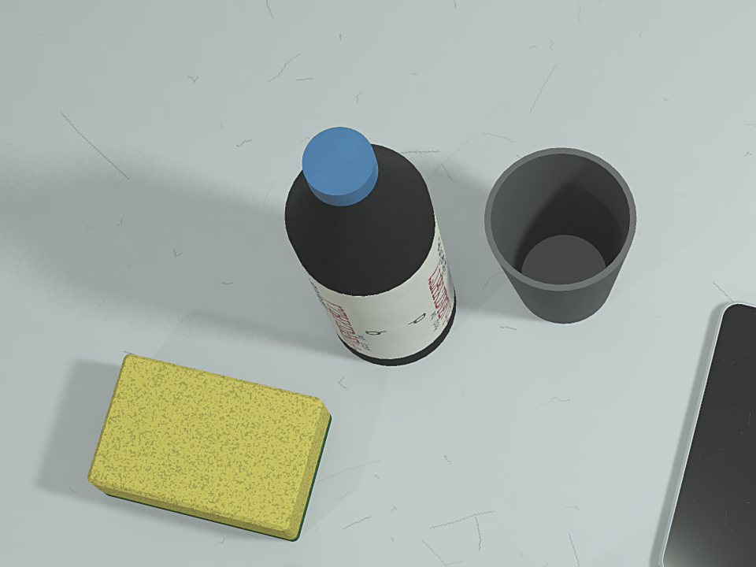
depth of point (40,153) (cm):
100.0
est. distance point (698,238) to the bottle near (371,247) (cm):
22.7
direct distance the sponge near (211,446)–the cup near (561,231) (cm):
20.9
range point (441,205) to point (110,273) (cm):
17.8
